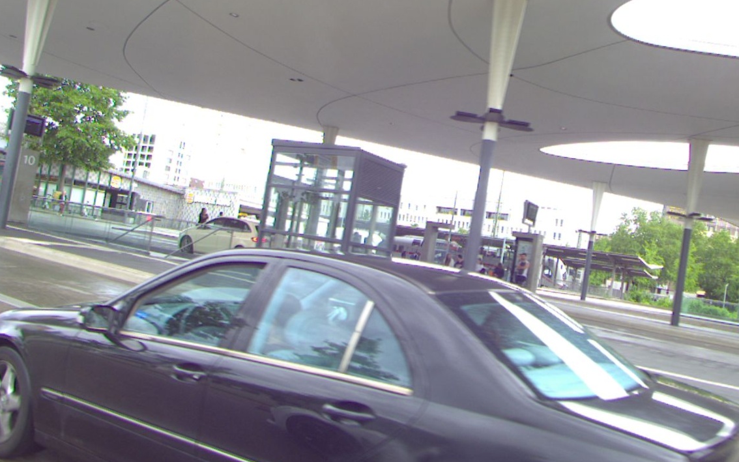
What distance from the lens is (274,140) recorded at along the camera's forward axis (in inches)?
630

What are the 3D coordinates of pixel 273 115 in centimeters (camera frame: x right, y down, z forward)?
(-470, -557, 3310)

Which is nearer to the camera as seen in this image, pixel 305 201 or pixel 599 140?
pixel 305 201

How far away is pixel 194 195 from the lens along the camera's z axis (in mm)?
63425

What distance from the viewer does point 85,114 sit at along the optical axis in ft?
154

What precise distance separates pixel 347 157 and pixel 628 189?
25678mm

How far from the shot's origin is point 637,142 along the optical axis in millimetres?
26074

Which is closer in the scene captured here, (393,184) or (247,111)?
(393,184)

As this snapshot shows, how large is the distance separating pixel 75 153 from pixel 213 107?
19.4m

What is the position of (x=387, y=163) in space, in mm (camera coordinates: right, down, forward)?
(454, -1516, 15061)

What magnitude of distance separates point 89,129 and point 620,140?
3649 centimetres

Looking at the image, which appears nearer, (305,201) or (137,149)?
(305,201)

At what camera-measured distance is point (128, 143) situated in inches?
1959

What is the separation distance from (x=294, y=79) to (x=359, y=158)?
11847mm

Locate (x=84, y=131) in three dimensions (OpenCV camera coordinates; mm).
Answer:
(-19176, -6517, 46394)

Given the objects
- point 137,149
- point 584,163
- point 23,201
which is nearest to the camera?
point 23,201

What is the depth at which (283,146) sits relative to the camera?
51.9 feet

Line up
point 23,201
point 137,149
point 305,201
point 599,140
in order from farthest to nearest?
point 137,149
point 599,140
point 23,201
point 305,201

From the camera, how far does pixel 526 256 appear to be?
2290 cm

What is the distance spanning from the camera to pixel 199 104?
33.9m

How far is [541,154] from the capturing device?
3260cm

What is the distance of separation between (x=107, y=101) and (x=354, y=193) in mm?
39135

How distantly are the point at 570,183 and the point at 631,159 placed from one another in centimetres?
518
